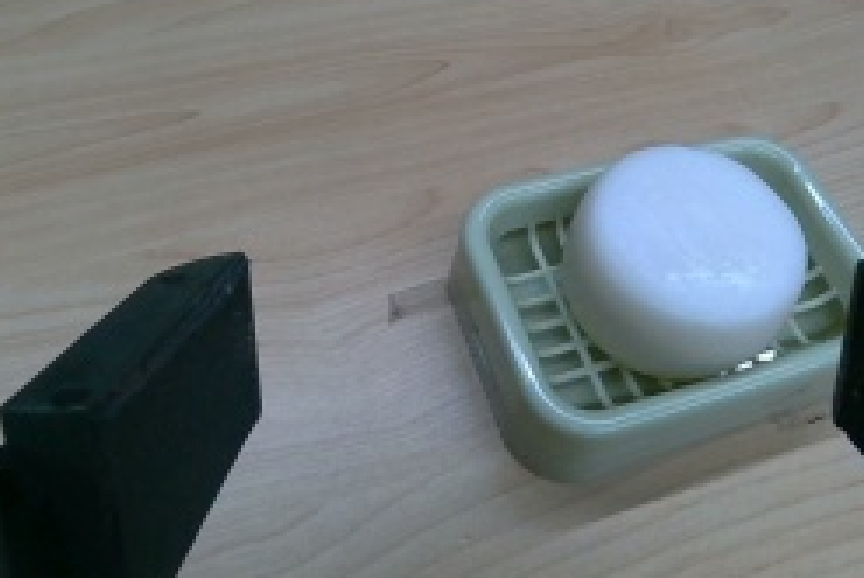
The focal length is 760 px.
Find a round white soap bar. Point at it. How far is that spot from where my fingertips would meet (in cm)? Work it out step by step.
Where the fingertips would meet: pixel (537, 306), depth ≈ 11.4 cm
Round white soap bar: pixel (683, 257), depth ≈ 20.2 cm
Forward = object depth - fingertip depth = 20.2 - 11.4 = 8.8 cm
Right of the fingertips ≈ 4.7 cm
Down from the fingertips ≈ -0.7 cm
Distance = √(forward² + right² + down²) = √(8.8² + 4.7² + (-0.7)²) = 10.0 cm
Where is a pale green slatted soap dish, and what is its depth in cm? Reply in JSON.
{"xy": [540, 415], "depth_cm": 19.9}
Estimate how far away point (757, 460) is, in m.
0.23
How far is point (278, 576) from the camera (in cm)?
19.9
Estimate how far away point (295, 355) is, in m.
0.23
